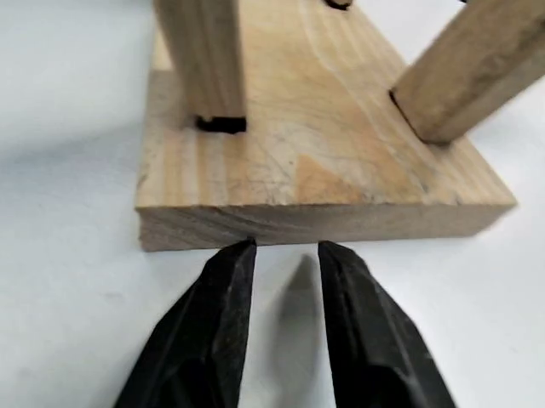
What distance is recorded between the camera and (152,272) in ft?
0.300

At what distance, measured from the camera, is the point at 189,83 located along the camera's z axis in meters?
0.079

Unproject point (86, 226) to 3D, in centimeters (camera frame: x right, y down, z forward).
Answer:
(-7.1, 0.1, 9.5)

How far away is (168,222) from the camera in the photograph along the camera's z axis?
0.081 metres

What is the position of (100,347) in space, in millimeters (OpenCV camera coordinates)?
(-55, 38, 79)

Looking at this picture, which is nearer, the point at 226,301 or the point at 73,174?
the point at 226,301

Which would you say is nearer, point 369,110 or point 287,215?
point 287,215

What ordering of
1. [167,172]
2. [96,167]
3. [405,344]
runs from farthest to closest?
[96,167]
[167,172]
[405,344]

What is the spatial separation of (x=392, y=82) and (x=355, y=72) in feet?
0.071

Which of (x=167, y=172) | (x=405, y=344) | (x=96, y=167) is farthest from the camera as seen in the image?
(x=96, y=167)

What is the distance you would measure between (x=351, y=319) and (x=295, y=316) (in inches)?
1.47

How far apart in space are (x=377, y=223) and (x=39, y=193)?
131 millimetres

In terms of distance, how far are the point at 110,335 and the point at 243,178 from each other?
0.064 m

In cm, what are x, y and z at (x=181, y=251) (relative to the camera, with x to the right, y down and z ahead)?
(-3.7, 1.0, 9.6)

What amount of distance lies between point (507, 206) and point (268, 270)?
0.110 meters

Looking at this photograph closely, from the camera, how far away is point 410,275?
0.360 ft

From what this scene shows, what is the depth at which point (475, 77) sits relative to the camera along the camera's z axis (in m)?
0.097

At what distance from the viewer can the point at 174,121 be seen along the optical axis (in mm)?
92

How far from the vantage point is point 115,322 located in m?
0.082

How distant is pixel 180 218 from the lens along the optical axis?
3.16 inches

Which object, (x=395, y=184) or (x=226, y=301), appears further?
(x=395, y=184)

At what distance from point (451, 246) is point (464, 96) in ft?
0.218

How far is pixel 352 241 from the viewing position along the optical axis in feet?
0.364
